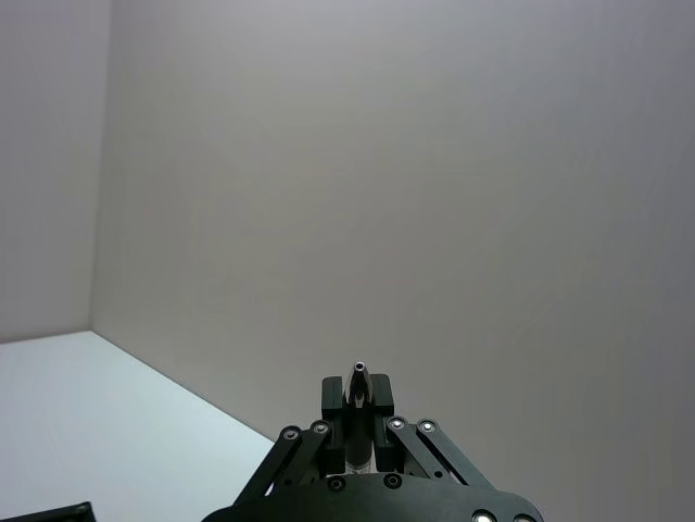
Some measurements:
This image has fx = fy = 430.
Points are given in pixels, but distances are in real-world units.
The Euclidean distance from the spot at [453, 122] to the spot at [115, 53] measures 64.6 cm.
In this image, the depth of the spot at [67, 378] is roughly 65.3 cm.
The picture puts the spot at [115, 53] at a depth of 74.3 cm.
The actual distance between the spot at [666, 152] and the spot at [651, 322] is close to 13.2 cm.
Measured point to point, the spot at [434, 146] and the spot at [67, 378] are 63.7 cm apart.
